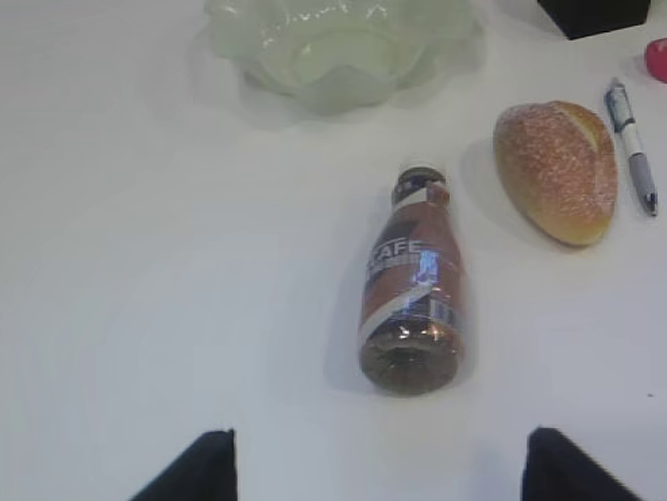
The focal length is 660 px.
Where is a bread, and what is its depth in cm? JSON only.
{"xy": [552, 147], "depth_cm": 40.5}
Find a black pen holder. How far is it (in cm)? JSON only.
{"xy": [589, 23], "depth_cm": 56.9}
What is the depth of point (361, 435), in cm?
36.3
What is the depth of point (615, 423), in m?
0.36
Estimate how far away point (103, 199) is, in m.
0.49
